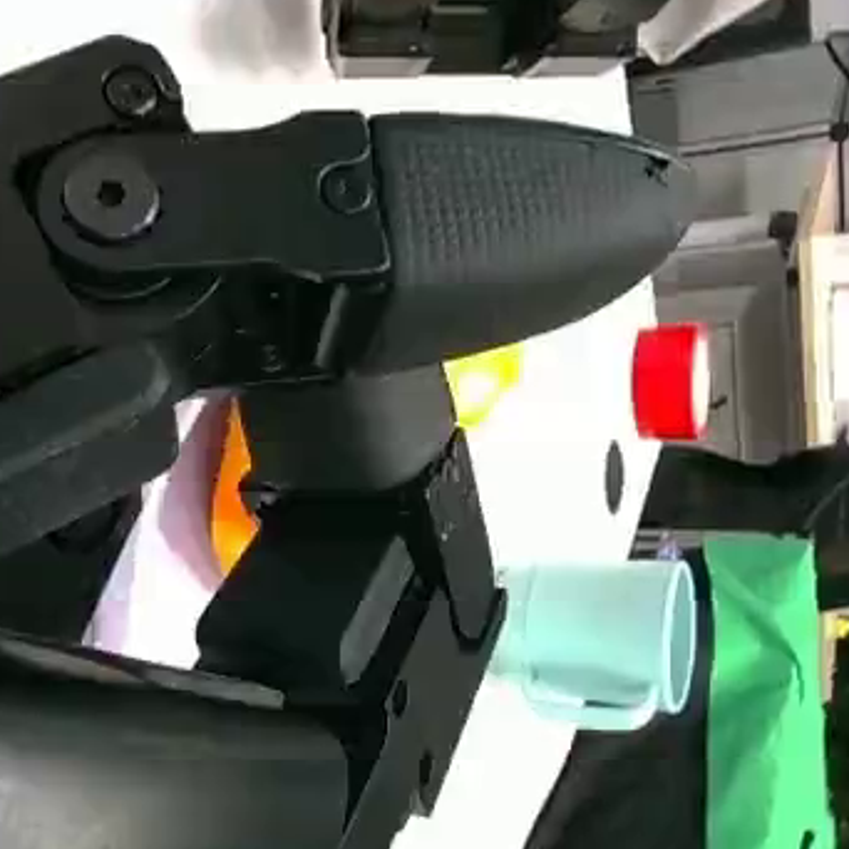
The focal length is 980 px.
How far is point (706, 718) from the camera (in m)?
1.018
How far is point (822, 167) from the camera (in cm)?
169.3
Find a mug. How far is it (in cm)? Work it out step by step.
Pixel: (609, 646)
Opposite edges: (593, 567), (593, 731)
Span in pixels = 731 - 567 = 164 px
True span ~ 8.3 cm
Depth = focal length * true span / span in pixels = 980 * 8.3 / 164 = 49.6 cm
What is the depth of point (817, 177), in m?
1.689
